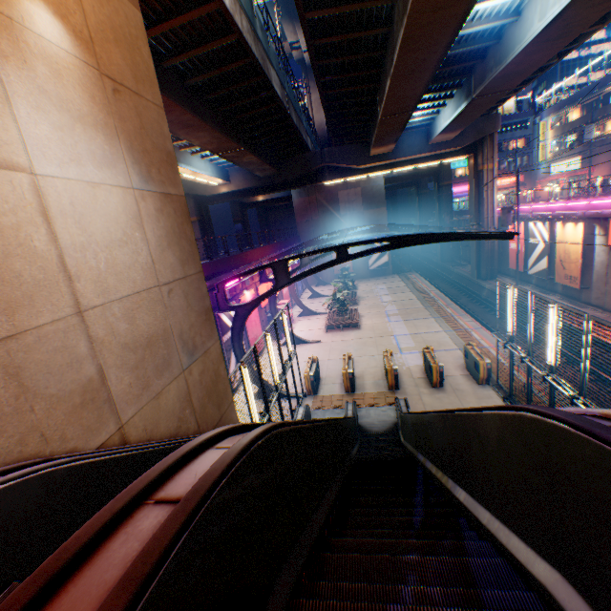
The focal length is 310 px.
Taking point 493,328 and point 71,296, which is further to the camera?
point 493,328

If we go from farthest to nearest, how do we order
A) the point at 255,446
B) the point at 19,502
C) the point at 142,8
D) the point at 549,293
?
the point at 549,293
the point at 142,8
the point at 19,502
the point at 255,446

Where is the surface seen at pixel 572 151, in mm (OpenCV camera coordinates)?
(34091, -19699, 39031)

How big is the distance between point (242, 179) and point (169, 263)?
2999 centimetres

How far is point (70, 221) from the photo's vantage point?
3480 millimetres

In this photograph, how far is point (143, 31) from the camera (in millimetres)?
5258

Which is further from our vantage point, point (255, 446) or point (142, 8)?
point (142, 8)

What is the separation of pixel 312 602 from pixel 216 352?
17.0ft

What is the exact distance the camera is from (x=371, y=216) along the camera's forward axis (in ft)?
134

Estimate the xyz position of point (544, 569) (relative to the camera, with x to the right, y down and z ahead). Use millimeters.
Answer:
(1358, 1499, 1734)

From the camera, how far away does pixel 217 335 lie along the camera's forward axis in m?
6.63

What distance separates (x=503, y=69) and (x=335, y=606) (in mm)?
20521

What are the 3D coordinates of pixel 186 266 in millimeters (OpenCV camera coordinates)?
(-2237, -728, 5750)

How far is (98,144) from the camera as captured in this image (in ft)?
13.2

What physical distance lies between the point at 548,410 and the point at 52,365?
4125mm

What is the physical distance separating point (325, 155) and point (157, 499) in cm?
3328

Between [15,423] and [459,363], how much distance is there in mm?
17190

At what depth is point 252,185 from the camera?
1266 inches

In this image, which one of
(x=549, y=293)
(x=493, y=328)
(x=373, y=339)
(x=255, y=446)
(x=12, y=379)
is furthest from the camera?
(x=549, y=293)

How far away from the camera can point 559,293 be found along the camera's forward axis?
76.8 feet

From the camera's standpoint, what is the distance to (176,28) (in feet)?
34.0

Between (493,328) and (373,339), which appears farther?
(493,328)

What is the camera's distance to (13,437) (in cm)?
270
